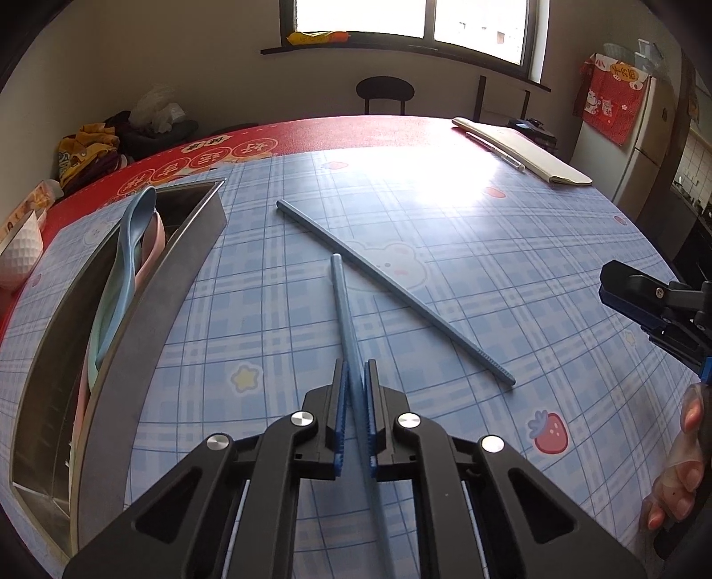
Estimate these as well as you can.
Checking the surface at column 406, row 381 against the plaid tablecloth seen at column 445, row 312, the farther from the camera turns out to be the plaid tablecloth seen at column 445, row 312.
Of the two, the surface at column 254, row 313 and the steel utensil tray seen at column 147, row 303, the farther is the surface at column 254, row 313.
The estimated depth of the blue chopstick seen at column 343, row 307 from the camera is 15.5 cm.
In the comparison between the surface at column 414, row 83 and the blue spoon seen at column 129, row 250, the closer to the camera is the blue spoon seen at column 129, row 250.
Looking through the camera, the surface at column 361, row 280 is about 17.3 cm away.
